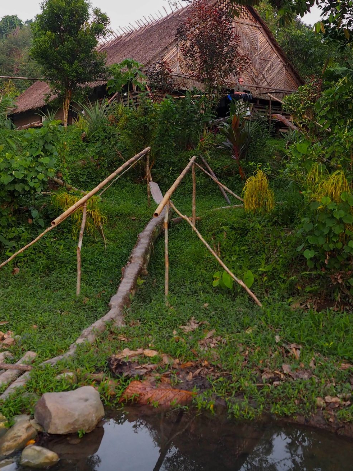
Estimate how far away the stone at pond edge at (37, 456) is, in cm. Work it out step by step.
Edges: (22, 450), (57, 462)
Physical size: about 21.6 cm
Apparent size = sqrt((57 - 22)^2 + (462 - 450)^2) = 37 px
Focal length: about 500 px
Depth = focal length * physical size / apparent size = 500 * 21.6 / 37 = 291.9 cm
